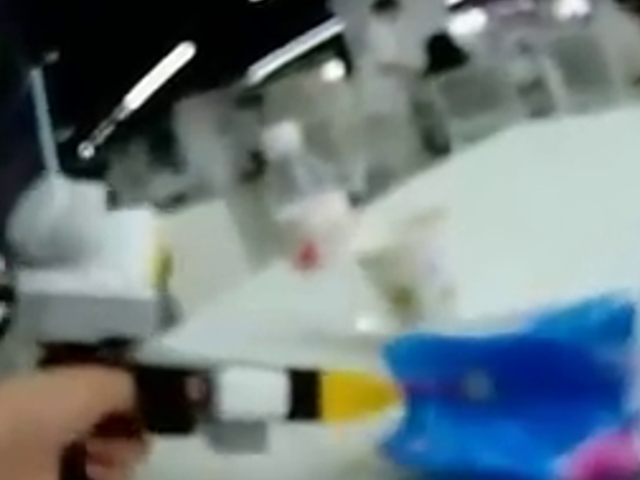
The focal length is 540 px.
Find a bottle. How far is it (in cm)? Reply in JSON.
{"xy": [306, 196], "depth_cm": 40.0}
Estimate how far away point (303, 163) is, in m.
0.402
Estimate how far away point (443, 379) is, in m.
0.258
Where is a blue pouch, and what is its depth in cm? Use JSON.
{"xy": [526, 407], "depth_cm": 23.5}
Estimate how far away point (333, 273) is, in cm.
41.7
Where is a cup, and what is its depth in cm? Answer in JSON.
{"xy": [402, 255], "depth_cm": 34.2}
